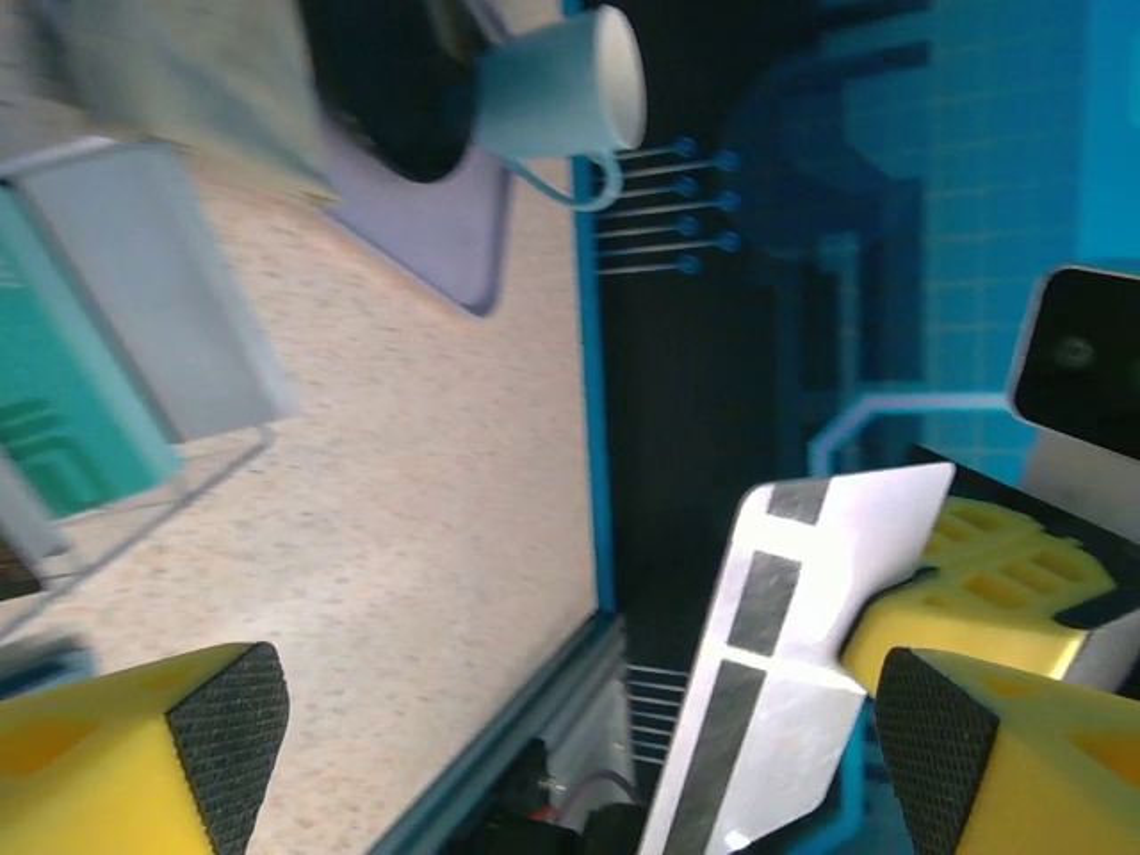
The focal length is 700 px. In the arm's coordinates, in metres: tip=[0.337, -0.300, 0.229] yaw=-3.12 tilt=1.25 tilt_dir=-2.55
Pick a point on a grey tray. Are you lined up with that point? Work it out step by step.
Grey tray: pixel (161, 285)
Spot straight below the gripper: left of the picture
Error right in the picture: about 0.045 m
Error up in the picture: about 0.081 m
Picture right, in the arm's axes = (cos(yaw), sin(yaw)) = (cos(-3.12), sin(-3.12)) = (-1.000, -0.022)
Picture up, in the arm's axes = (-sin(yaw), cos(yaw)) = (0.022, -1.000)
Move = error right * picture right + error up * picture up = 0.045 * (-1.000, -0.022) + 0.081 * (0.022, -1.000) = (-0.043, -0.082) m
New position = tip + move = (0.337, -0.300) + (-0.043, -0.082) = (0.294, -0.382) m
Length of the move = sqrt((-0.043)^2 + (-0.082)^2) = 0.093 m
Lined up (within 0.02 m)? 0.093 >= 0.02, so no
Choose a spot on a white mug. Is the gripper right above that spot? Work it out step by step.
White mug: pixel (553, 81)
Spot straight below the gripper: left of the picture
Error right in the picture: about 0.286 m
Error up in the picture: about 0.270 m
Picture right, in the arm's axes = (cos(yaw), sin(yaw)) = (cos(-3.12), sin(-3.12)) = (-1.000, -0.022)
Picture up, in the arm's axes = (-sin(yaw), cos(yaw)) = (0.022, -1.000)
Move = error right * picture right + error up * picture up = 0.286 * (-1.000, -0.022) + 0.270 * (0.022, -1.000) = (-0.280, -0.276) m
New position = tip + move = (0.337, -0.300) + (-0.280, -0.276) = (0.057, -0.576) m
Length of the move = sqrt((-0.280)^2 + (-0.276)^2) = 0.393 m
Lined up (within 0.02 m)? 0.393 >= 0.02, so no
